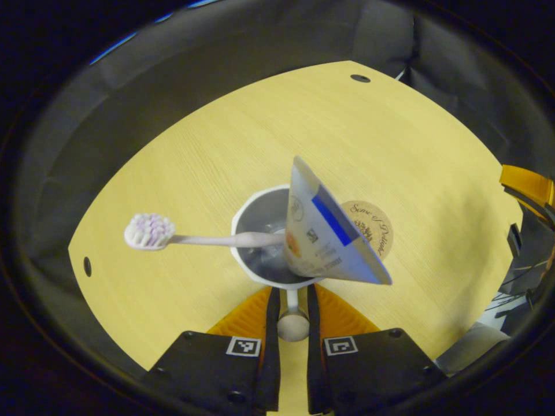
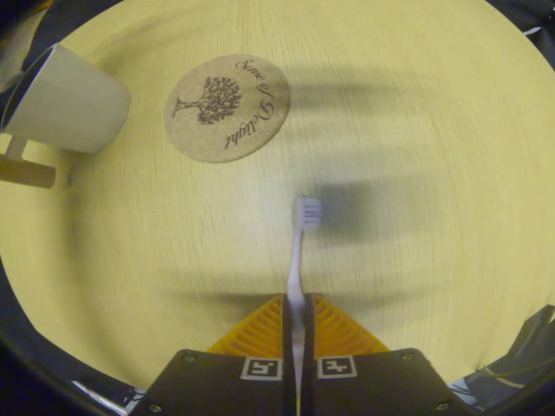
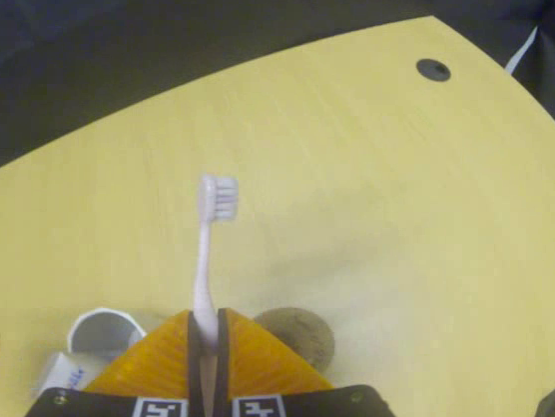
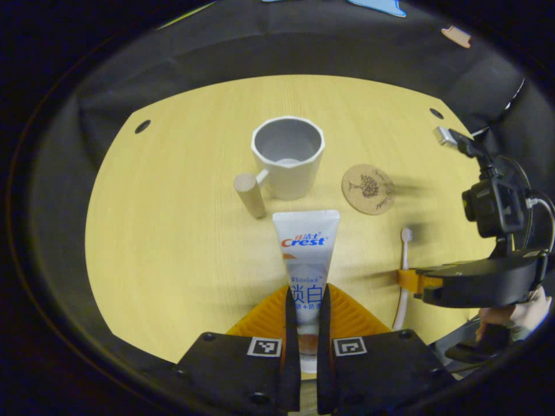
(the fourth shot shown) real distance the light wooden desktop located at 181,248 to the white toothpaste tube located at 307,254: 24 cm
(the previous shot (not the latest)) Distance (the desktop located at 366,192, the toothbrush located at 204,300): 24 cm
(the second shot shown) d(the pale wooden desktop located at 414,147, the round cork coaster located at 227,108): 11 cm
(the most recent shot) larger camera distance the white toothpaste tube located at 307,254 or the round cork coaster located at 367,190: the round cork coaster
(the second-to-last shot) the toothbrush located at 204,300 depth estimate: 13 cm
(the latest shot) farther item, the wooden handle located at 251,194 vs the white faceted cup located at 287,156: the white faceted cup
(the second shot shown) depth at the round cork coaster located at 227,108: 13 cm
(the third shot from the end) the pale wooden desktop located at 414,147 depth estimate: 12 cm
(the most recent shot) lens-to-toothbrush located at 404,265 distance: 23 cm
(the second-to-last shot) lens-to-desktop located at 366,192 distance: 32 cm
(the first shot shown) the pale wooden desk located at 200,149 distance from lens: 27 cm
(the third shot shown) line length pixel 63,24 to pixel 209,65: 23 cm
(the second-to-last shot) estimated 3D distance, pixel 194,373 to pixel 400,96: 41 cm
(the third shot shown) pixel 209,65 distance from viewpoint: 45 cm
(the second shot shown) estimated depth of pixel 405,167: 12 cm
